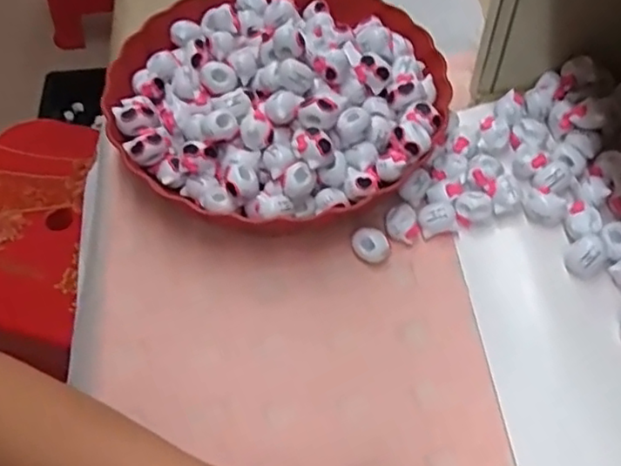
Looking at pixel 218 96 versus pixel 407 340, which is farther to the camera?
pixel 218 96

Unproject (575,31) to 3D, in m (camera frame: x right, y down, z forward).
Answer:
(0.192, -0.145, 0.463)

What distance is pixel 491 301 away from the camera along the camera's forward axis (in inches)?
16.48

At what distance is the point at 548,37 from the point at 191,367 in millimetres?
344

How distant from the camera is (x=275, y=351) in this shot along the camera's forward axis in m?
0.40

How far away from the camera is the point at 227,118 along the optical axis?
0.44 metres

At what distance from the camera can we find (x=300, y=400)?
14.98 inches

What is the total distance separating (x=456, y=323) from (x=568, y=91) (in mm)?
214

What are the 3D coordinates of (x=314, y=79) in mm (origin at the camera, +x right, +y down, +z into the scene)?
(4, -110, 463)

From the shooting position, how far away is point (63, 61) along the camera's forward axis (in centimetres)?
186.4

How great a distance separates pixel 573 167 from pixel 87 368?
35.6cm

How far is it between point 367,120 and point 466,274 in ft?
0.41

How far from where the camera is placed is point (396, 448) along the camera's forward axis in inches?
14.40

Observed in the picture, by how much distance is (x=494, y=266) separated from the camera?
1.412 feet

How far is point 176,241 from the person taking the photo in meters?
0.46

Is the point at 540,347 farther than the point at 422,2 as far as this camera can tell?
No

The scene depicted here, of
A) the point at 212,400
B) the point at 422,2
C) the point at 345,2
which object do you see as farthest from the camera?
the point at 422,2

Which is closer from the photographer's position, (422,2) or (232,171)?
(232,171)

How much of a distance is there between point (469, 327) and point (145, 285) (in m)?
0.22

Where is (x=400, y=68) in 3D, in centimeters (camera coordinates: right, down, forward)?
(6.6, -12.0, 46.8)

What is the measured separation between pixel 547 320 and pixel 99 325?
0.972 feet

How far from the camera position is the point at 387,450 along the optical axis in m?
0.36

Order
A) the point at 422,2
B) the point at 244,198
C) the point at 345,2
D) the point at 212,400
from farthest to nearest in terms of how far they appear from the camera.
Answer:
1. the point at 422,2
2. the point at 345,2
3. the point at 244,198
4. the point at 212,400
